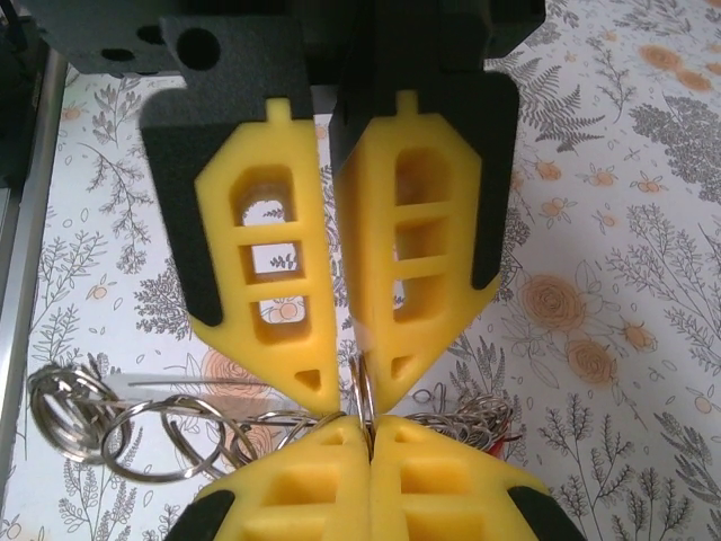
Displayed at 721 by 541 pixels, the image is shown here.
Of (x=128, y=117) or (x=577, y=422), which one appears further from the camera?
(x=128, y=117)

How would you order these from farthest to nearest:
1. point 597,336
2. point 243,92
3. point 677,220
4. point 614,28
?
point 614,28, point 677,220, point 597,336, point 243,92

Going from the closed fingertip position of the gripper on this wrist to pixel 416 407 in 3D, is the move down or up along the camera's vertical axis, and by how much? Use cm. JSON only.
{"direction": "down", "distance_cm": 3.9}

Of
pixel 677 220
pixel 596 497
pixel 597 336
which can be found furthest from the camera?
pixel 677 220

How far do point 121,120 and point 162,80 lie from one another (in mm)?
55

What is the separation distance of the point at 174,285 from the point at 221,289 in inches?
8.40

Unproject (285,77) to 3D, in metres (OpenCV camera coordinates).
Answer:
(-0.012, -0.030, 0.069)

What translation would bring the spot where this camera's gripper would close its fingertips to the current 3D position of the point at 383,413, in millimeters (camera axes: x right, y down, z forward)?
(3, -5, 1)

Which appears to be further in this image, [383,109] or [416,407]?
[416,407]

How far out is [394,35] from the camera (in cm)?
6.9

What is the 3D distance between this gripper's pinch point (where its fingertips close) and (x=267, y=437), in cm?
15.2

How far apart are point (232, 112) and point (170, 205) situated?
1.8 cm

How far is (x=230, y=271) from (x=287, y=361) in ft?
0.070

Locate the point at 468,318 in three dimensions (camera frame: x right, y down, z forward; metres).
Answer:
(0.022, 0.010, 0.091)

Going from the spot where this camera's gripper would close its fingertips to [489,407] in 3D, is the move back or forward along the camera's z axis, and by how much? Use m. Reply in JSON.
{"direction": "forward", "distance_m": 0.148}

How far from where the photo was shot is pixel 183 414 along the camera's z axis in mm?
230

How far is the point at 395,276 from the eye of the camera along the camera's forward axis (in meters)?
0.084

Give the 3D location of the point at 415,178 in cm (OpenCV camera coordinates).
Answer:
(1.1, -1.9, 9.0)

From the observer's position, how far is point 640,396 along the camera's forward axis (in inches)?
9.87

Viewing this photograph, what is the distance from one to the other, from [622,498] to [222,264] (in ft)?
0.802

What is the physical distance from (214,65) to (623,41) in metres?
0.518

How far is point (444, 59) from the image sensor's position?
7.2 cm

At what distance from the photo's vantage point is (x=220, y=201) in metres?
0.072

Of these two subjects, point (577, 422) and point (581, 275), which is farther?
point (581, 275)

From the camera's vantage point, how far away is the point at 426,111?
0.074 meters

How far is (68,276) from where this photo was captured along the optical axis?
0.881 ft

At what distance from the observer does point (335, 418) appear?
90 millimetres
